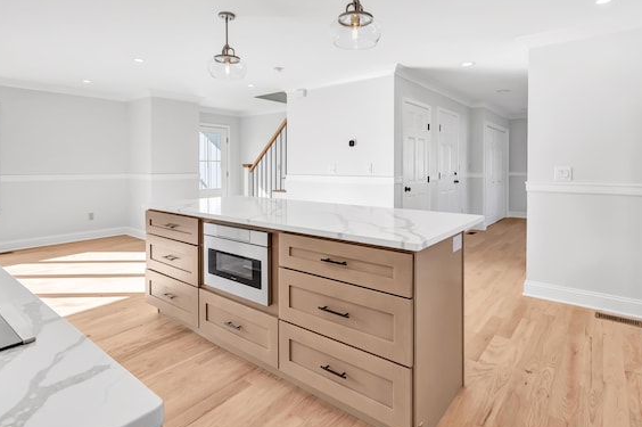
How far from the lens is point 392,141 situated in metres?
4.59

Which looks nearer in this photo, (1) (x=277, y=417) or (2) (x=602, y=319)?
(1) (x=277, y=417)

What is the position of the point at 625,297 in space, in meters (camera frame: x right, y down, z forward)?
(2.35, 0.65, 3.04)

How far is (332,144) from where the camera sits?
5.15 metres

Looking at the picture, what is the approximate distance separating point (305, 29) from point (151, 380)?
111 inches

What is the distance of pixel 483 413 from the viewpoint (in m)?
1.82

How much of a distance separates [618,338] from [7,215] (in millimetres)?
6820

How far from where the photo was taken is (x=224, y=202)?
2868 millimetres

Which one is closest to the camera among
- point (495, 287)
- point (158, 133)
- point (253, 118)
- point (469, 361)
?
point (469, 361)

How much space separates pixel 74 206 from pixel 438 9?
570cm

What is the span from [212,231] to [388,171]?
2767mm

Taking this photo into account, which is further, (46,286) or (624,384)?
(46,286)

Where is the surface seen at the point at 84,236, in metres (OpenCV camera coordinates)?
(-3.59, 0.35, 6.17)

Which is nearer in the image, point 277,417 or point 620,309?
point 277,417

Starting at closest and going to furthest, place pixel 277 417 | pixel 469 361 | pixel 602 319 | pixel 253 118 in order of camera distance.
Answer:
1. pixel 277 417
2. pixel 469 361
3. pixel 602 319
4. pixel 253 118

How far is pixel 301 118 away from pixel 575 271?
3.74m

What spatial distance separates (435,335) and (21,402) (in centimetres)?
149

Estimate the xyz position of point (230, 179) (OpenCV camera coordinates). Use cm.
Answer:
(-191, -72, 850)

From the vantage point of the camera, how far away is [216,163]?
8.31 meters

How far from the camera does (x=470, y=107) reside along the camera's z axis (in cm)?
682

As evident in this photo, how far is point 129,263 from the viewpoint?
474 cm

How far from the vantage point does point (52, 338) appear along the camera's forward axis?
657 millimetres

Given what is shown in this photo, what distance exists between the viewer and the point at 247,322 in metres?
2.16
